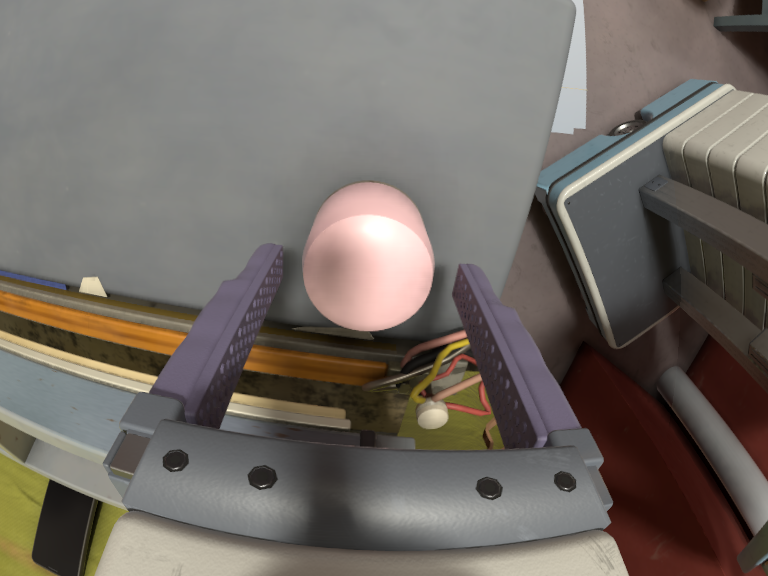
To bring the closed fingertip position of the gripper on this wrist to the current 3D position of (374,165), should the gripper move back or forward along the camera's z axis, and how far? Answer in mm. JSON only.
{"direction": "forward", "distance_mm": 27}

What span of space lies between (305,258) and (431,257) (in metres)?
0.055

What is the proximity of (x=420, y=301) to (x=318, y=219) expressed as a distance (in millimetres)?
61

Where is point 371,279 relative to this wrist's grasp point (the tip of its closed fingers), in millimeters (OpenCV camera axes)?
(1, 4, -8)

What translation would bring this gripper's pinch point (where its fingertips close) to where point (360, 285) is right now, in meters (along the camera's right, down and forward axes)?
(-0.004, 0.007, -0.007)

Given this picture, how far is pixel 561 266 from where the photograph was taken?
42.39 inches

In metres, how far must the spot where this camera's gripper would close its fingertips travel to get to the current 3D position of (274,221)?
0.075

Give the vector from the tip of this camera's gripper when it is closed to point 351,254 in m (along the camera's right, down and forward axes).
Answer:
(-0.007, -0.006, -0.013)

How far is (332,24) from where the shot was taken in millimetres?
158

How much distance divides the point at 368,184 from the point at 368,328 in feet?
0.243

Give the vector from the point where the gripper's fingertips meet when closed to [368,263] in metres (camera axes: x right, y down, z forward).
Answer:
(0.000, -0.002, -0.011)

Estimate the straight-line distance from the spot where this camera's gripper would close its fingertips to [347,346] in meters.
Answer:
0.086

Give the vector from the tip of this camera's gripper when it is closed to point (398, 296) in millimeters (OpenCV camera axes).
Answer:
(13, 12, -3)

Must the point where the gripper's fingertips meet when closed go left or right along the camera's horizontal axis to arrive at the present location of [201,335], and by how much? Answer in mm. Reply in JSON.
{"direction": "left", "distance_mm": 45}

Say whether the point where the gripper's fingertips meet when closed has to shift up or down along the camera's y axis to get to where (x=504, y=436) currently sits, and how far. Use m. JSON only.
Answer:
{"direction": "down", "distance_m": 0.050}

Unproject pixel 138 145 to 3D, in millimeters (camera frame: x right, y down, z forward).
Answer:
(-145, -84, 180)

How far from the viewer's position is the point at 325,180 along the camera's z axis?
0.649 ft

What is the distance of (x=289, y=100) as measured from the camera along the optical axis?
0.176m

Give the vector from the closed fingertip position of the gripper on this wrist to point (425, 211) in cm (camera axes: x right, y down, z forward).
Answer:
(3.0, -3.5, 4.0)

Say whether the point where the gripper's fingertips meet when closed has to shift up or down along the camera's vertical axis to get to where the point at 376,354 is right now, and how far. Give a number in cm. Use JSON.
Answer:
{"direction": "down", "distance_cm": 5.1}
